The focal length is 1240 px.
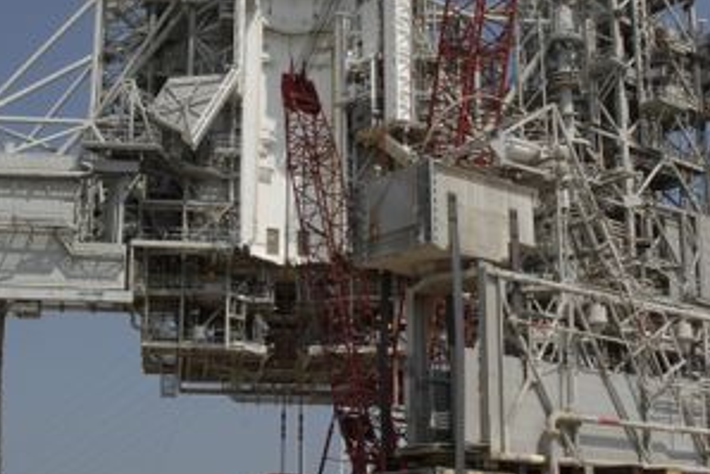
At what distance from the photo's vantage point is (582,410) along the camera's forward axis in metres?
20.8

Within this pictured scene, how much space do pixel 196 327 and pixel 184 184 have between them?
18.1 ft

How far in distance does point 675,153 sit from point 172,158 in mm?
23083

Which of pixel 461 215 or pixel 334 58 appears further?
pixel 334 58

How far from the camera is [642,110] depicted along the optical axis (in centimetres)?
5433

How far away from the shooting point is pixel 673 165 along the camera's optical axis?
2168 inches

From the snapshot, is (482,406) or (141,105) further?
(141,105)

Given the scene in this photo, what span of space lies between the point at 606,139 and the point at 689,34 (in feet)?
25.9

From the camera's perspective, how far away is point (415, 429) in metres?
20.1

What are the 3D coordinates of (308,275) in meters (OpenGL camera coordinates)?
(-1.76, -1.45, -47.22)

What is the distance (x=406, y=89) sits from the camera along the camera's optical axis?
45.4 meters

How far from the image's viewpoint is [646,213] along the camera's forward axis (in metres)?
53.3

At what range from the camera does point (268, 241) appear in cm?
4611

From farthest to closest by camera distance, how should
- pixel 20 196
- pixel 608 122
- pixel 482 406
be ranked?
1. pixel 608 122
2. pixel 20 196
3. pixel 482 406

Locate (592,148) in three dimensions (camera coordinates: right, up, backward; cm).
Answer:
(997, 371, -5221)

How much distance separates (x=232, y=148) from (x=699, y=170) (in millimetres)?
22460

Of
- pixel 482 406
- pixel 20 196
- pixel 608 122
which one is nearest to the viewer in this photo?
pixel 482 406

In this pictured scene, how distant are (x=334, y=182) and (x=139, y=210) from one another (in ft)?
24.7

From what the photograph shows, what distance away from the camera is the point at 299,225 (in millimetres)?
46791

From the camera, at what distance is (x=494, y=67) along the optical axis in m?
45.0

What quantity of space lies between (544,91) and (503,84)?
982 cm

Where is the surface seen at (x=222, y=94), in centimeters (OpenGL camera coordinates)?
(-489, 529, -4615)

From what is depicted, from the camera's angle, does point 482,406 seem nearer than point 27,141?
Yes
